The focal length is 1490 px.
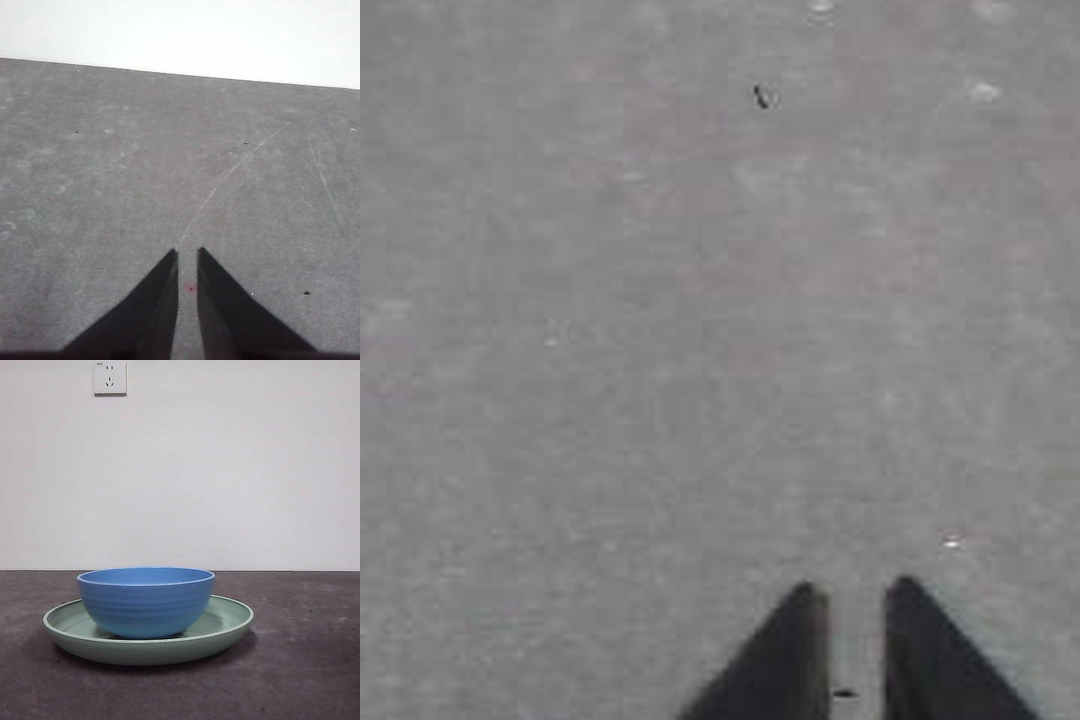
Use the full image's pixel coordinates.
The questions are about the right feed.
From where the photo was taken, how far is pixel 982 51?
510mm

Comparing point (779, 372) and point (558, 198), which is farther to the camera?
point (558, 198)

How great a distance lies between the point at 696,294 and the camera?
37.8 cm

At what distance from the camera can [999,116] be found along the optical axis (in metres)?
0.470

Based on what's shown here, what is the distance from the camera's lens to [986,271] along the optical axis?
0.395 m

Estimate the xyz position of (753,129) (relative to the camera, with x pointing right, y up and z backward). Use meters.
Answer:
(0.010, 0.070, -0.453)

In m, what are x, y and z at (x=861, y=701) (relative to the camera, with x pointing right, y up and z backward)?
(0.026, -0.062, -0.274)

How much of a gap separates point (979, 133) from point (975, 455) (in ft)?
0.527

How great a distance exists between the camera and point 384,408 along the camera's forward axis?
335 millimetres

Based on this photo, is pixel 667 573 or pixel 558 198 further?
pixel 558 198

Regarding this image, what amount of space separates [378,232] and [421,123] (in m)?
0.060

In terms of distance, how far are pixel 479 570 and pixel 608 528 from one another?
1.06 inches

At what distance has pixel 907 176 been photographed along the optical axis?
0.435 meters

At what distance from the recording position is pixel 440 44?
19.15 inches

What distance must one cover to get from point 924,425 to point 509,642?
0.108 meters

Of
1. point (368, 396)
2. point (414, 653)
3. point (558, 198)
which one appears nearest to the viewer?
point (414, 653)

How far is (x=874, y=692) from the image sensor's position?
27.6 cm

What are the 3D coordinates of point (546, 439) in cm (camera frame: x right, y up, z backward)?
(-3.7, -1.7, -33.0)

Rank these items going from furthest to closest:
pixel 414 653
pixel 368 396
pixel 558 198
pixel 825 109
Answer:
pixel 825 109 > pixel 558 198 > pixel 368 396 > pixel 414 653

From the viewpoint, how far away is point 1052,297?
0.386 metres

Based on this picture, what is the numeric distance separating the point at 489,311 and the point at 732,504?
0.291 ft

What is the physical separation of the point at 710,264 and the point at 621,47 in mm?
134
